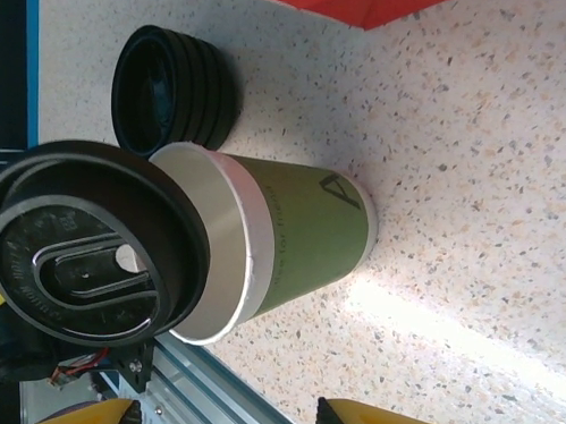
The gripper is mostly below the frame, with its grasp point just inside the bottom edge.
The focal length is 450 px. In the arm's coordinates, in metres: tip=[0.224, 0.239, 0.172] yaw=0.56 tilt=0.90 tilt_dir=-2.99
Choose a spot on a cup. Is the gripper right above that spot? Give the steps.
Cup: at (292, 228)
Spot straight below the gripper: (503, 295)
Offset right in the picture: about -0.054 m
Offset up in the picture: about 0.033 m
Picture right, in the arm's axes = (cos(yaw), sin(yaw)) = (cos(0.56), sin(0.56)) = (0.847, 0.531)
Picture up, in the arm's axes = (-sin(yaw), cos(yaw)) = (-0.531, 0.847)
Move = offset right * picture right + offset up * picture up = -0.054 * (0.847, 0.531) + 0.033 * (-0.531, 0.847) = (-0.063, -0.001) m
Target = tip + move = (0.224, 0.239) + (-0.063, -0.001) = (0.161, 0.238) m
Length of the move = sqrt((-0.063)^2 + (-0.001)^2) = 0.063 m
Lined up (within 0.02 m)? 0.063 >= 0.02, so no
